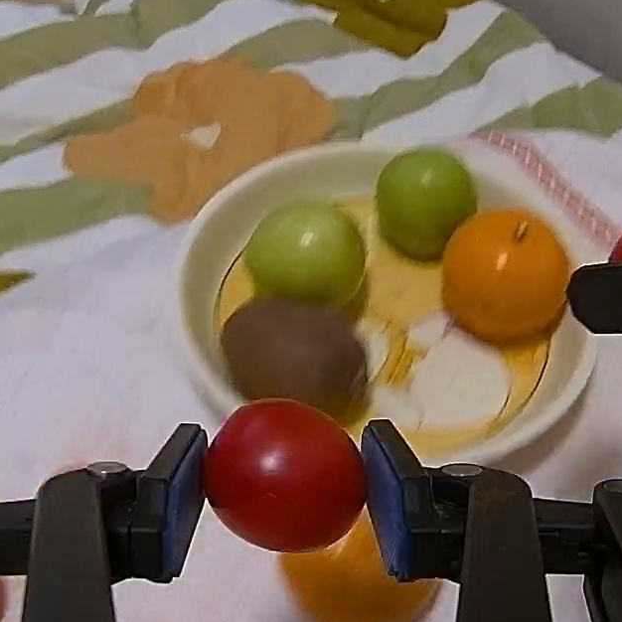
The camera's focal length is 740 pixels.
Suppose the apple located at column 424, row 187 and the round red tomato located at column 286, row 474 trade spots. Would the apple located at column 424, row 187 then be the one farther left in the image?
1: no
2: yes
2
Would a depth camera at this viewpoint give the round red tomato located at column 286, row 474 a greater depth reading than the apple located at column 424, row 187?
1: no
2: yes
1
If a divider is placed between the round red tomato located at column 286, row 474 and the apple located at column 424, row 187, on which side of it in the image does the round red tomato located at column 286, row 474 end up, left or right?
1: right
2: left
2
